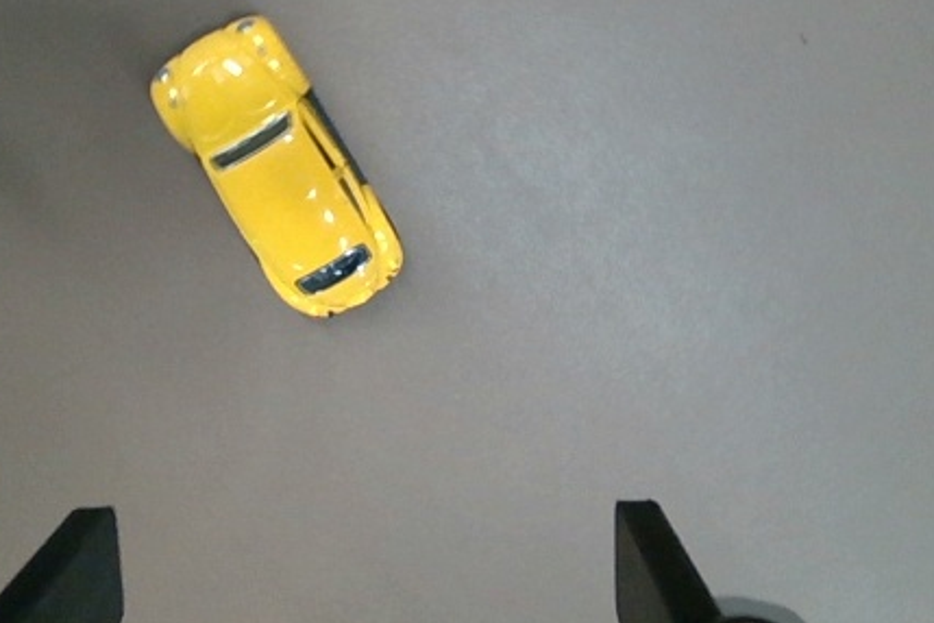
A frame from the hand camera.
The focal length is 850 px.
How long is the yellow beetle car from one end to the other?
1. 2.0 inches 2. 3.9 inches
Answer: 2
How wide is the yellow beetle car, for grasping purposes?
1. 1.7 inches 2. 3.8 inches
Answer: 1
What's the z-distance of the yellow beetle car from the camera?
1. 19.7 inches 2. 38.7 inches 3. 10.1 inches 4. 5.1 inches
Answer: 3
